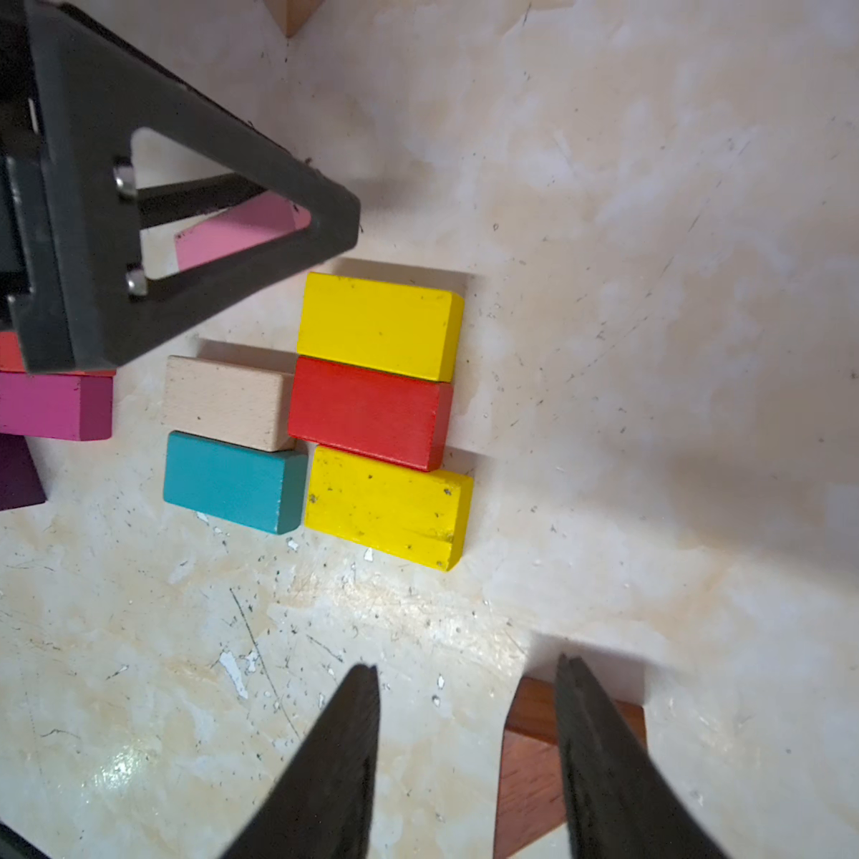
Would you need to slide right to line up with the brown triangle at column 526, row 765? yes
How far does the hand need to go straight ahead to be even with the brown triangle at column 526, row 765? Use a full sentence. For the fingertips to be even with the brown triangle at column 526, row 765, the arm must advance 1.0 inches.
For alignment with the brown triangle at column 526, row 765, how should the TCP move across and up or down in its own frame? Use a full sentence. The in-plane displacement from the gripper axis to the brown triangle at column 526, row 765 amounts to 0.7 inches right and 2.7 inches down.
